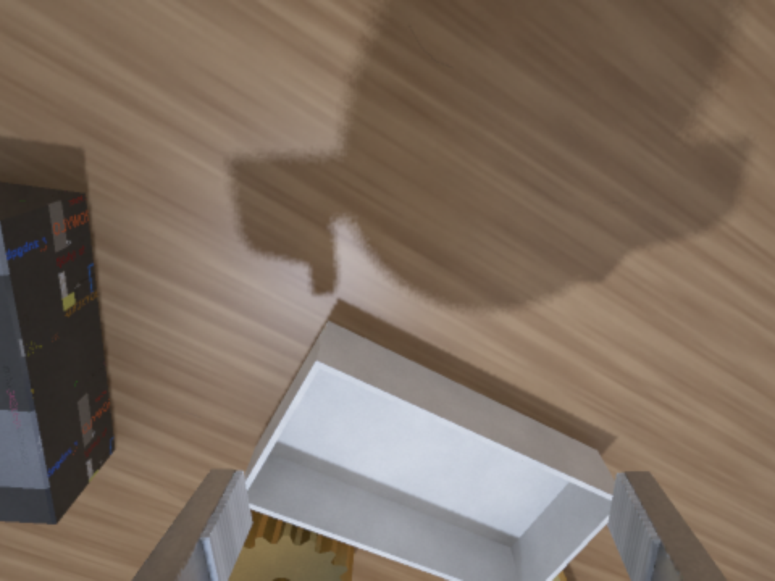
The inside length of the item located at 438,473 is 0.114 metres.
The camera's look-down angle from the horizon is 67 deg.
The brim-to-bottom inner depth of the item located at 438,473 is 0.024 metres.
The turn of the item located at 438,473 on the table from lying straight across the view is 29 deg.
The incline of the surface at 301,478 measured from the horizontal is 90 deg.
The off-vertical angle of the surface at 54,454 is 0 deg.
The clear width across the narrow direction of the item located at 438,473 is 0.057 metres.
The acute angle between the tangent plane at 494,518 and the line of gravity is 90 deg.
